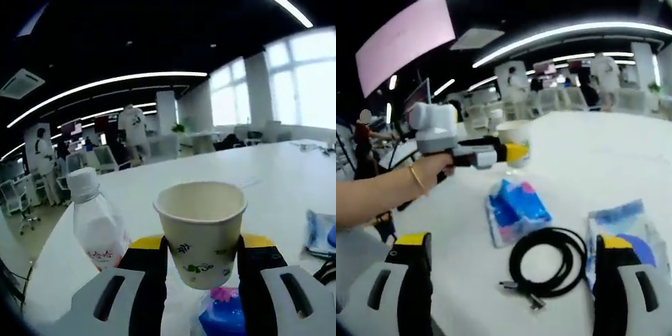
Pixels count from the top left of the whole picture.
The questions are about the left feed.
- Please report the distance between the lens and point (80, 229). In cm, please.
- It's about 11.7 cm away.
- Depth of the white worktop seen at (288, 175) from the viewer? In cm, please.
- It's roughly 42.8 cm from the lens.
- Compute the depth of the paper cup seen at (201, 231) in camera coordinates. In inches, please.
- It's roughly 2.9 in from the lens.
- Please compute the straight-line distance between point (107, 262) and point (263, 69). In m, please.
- Around 3.367 m.
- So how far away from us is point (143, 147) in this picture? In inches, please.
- Close to 91.7 in.
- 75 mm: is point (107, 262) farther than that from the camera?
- yep
